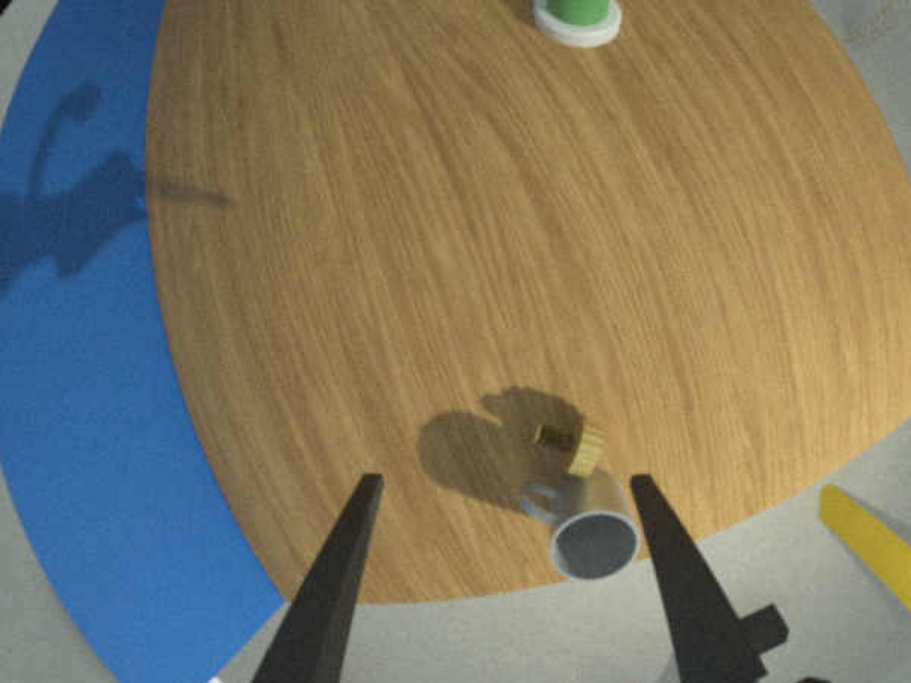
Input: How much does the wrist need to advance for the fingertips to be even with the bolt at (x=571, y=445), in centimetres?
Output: 13.2 cm or so.
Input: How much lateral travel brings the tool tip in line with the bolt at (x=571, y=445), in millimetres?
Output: Looks like 63 mm to the right.
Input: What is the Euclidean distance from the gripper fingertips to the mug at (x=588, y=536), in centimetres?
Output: Estimated at 24.5 cm.
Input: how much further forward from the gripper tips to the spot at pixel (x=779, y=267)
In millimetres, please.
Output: 184 mm.
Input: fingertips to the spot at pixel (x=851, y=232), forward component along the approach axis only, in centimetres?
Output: I'd say 18.4 cm.
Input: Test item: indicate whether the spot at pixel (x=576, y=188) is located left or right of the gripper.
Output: That's right.
